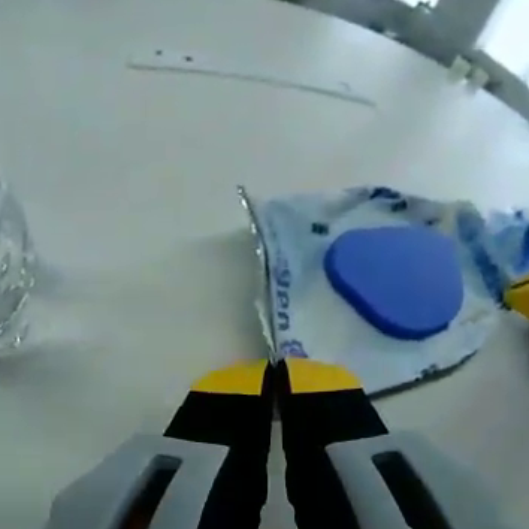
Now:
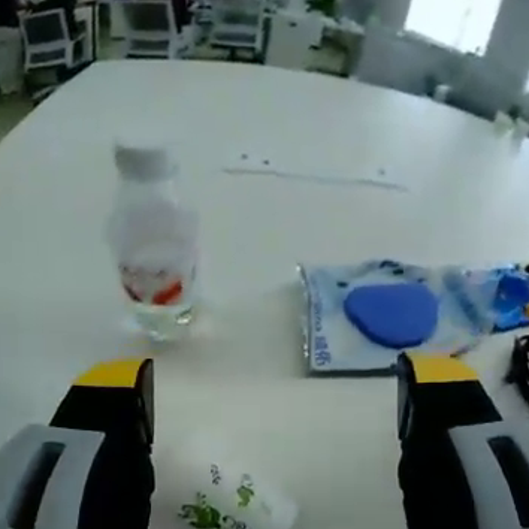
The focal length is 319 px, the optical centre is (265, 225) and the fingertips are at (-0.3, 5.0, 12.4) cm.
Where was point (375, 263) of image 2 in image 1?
[366, 192]
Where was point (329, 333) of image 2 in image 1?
[303, 324]
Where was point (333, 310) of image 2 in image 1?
[308, 276]
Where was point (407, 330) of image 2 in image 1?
[427, 308]
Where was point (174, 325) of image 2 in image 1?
out of view
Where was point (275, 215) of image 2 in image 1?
[198, 121]
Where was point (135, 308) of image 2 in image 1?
out of view
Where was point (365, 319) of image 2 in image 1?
[362, 289]
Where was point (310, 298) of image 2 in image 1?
[266, 258]
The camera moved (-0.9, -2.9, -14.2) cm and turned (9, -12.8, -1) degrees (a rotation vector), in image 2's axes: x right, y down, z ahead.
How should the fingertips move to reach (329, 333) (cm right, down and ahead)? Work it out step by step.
In image 1: (303, 324)
Lens distortion: too large to triangulate
Depth: about 26.7 cm
Right of the camera: about 5.6 cm
Down from the camera: about 9.6 cm
From the fingertips = (right, down, depth) - fingertips = (5.6, 9.6, 26.7) - (-0.3, 5.0, 12.4) = (5.9, 4.6, 14.3) cm
Between the fingers? no
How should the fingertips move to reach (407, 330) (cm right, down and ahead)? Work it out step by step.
In image 1: (427, 308)
Lens distortion: noticeable, but triangulation still works here
Corrected for the turn = (427, 308) rotated by (-9, 12.8, 1) degrees = (543, 388)
Parallax in x = 543 - 407 = 136 px
Pixels from centre = 543 - 265 = 278 px
Depth = (focal length * move right - pixels from centre * move ahead) / parallax = (319 * (-0.9) - 278 * (-14.2)) / 136 = (-287.1 - (-3947.6)) / 136 = 3660.5 / 136 = 26.9 cm
Right of the camera: about 13.4 cm
Down from the camera: about 10.0 cm
From the fingertips = (right, down, depth) - fingertips = (13.4, 10.0, 26.9) - (-0.3, 5.0, 12.4) = (13.7, 5.0, 14.5) cm
Between the fingers? no
